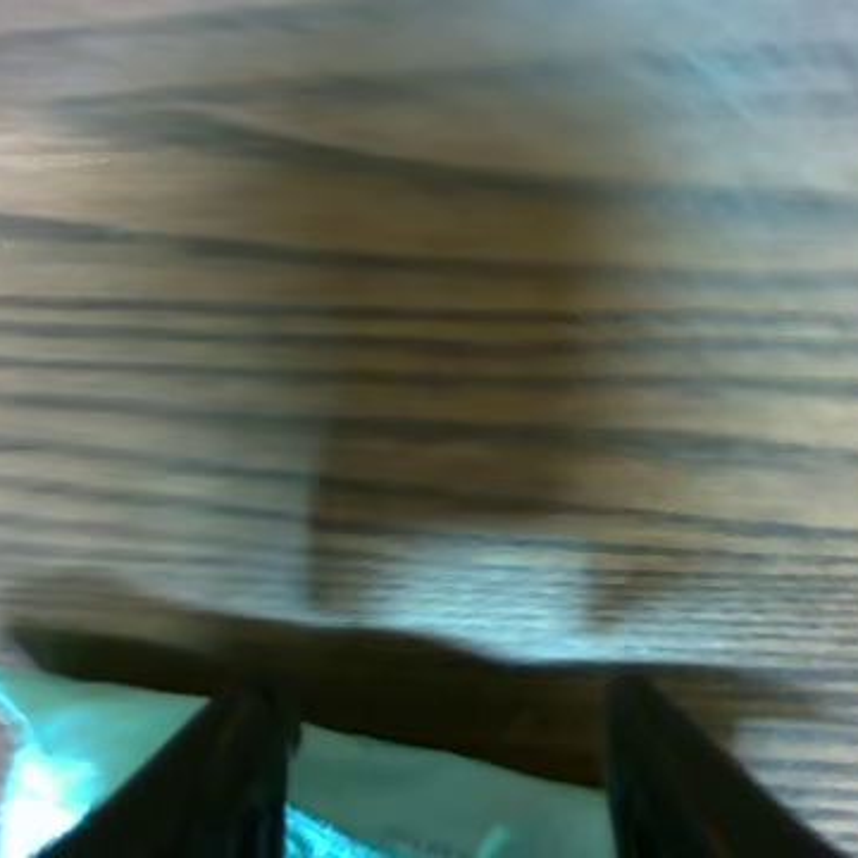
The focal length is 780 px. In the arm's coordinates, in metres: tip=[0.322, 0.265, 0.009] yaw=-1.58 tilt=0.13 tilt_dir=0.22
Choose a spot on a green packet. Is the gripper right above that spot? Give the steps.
Green packet: pixel (384, 799)
Where the gripper would land: (468, 634)
Error right in the image ≈ -0.012 m
Error up in the image ≈ -0.024 m
Image right, in the arm's axes = (cos(yaw), sin(yaw)) = (cos(-1.58), sin(-1.58)) = (-0.009, -1.000)
Image up, in the arm's axes = (-sin(yaw), cos(yaw)) = (1.000, -0.009)
Move = error right × image right + error up × image up = -0.012 × (-0.009, -1.000) + (-0.024) × (1.000, -0.009) = (-0.024, 0.012) m
Goal = tip + move = (0.322, 0.265) + (-0.024, 0.012) = (0.298, 0.277) m
Distance to move = √((-0.024)² + 0.012²) = 0.027 m
Lined up (within 0.02 m)? 0.027 ≥ 0.02, so no
